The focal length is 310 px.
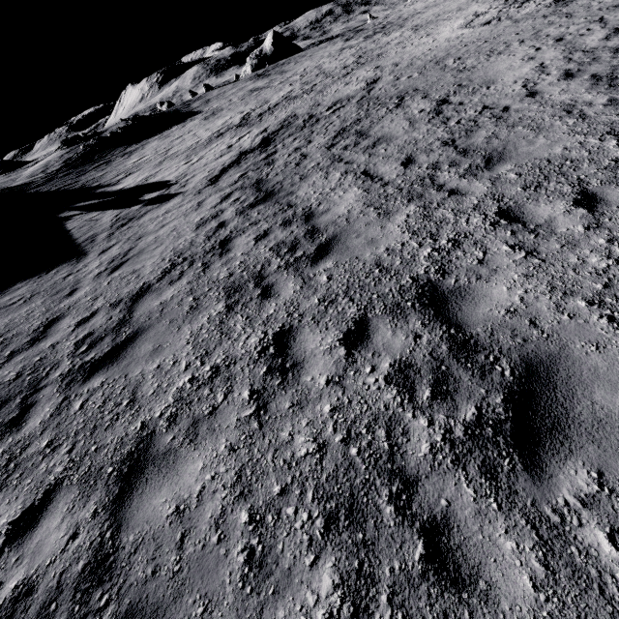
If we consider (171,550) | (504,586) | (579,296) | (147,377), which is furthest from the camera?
(147,377)

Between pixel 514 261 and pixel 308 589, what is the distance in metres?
4.34

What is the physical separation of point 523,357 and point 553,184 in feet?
12.5

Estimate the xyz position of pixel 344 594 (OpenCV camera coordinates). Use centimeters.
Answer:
(25, 201, 219)

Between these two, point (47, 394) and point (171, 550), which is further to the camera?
point (47, 394)

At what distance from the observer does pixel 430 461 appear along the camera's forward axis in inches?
105

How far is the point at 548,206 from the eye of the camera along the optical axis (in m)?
4.82

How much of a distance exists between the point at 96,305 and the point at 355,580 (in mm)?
7172

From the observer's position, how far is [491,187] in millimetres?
5734

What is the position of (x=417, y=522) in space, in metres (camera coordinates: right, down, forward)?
(0.83, 1.64, 2.38)

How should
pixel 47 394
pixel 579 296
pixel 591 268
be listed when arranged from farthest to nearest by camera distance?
pixel 47 394 > pixel 591 268 > pixel 579 296

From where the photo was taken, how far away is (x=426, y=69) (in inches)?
577

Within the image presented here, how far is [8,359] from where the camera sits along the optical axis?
603 cm

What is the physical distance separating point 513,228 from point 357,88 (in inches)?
639

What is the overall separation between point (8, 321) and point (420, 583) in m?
9.67

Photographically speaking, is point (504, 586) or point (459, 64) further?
point (459, 64)

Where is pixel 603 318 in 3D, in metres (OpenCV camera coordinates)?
(3.07, 0.10, 3.23)

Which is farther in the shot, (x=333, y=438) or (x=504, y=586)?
(x=333, y=438)

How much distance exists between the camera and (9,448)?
13.8 feet

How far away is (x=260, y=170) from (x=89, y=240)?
667cm

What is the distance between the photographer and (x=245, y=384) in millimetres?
3895

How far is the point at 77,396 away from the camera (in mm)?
4645

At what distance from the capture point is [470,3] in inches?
1072
